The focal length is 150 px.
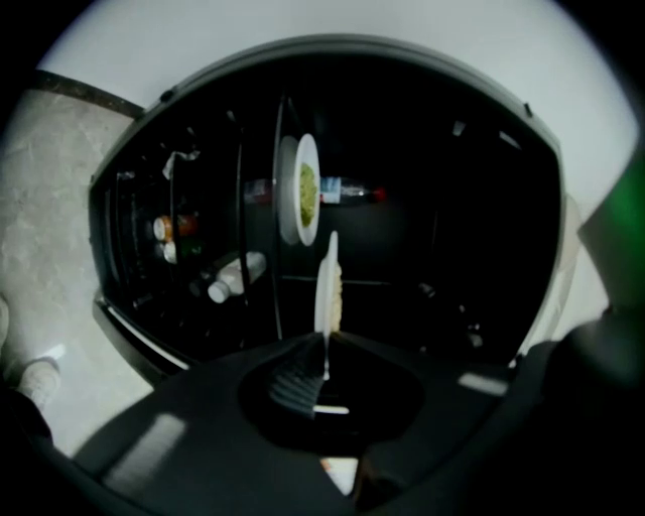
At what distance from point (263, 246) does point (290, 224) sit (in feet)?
0.896

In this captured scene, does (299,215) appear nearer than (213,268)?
Yes

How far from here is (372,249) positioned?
39.9 cm

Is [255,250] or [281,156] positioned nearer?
[281,156]

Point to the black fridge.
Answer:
(485, 203)

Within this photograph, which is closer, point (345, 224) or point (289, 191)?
point (289, 191)

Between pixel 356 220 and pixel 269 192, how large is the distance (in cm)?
22.6

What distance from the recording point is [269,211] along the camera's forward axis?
1.244 ft

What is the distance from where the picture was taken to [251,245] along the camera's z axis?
15.71 inches

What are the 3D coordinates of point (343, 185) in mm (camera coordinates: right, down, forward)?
(44, -164, 326)

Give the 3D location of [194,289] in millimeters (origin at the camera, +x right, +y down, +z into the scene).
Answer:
(-279, 69, 264)

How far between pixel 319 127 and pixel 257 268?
33.2 cm

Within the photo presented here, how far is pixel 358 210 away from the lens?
0.374 meters

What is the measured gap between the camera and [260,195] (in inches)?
13.17

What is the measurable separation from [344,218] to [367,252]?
111 millimetres

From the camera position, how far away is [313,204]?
0.229 m

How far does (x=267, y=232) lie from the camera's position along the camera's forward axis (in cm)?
39.2

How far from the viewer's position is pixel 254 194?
334mm
